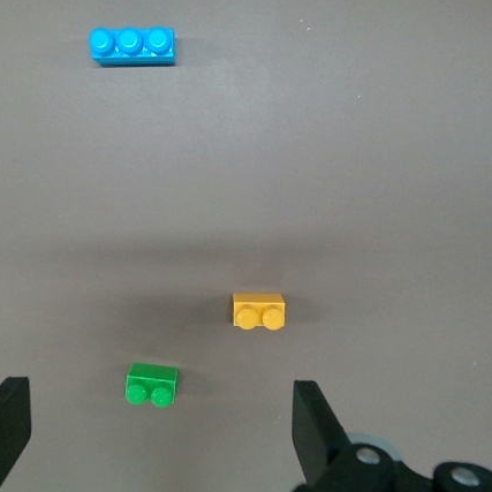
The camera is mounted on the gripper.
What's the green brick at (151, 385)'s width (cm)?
Around 6.4 cm across.
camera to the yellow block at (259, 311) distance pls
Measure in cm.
Approximately 54.6 cm.
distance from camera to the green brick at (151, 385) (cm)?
It's about 56.2 cm away.
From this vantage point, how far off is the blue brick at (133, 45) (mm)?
492 mm, roughly.
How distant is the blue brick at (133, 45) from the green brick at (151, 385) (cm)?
I'd say 40.8 cm.
